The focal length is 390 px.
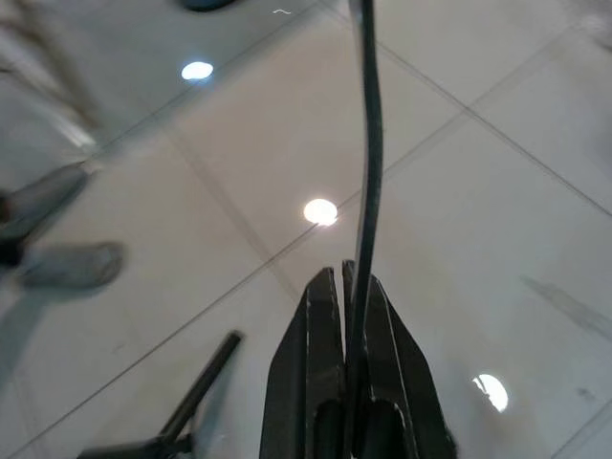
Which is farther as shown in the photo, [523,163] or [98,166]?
[98,166]

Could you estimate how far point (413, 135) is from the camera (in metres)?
0.883

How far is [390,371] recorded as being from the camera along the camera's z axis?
0.072m

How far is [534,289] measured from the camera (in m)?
0.707

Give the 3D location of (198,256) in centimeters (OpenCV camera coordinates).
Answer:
(-24.7, 6.4, 87.4)

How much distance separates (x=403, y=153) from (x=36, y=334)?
3.040 feet

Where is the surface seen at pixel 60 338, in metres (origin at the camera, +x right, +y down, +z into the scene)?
(-0.556, 0.249, 0.872)

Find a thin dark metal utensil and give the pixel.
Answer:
[368, 143]

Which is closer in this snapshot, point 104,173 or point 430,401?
point 430,401

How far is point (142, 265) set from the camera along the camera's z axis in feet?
2.945

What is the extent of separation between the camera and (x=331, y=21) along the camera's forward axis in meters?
1.091

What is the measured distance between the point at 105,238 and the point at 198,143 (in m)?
0.325

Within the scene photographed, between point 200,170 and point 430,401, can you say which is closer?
point 430,401

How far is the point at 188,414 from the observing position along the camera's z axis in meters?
0.690

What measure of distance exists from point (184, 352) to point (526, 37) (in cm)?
104.7

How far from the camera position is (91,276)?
35.11 inches

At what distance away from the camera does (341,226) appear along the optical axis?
826 millimetres

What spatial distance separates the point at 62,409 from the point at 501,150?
1073 millimetres
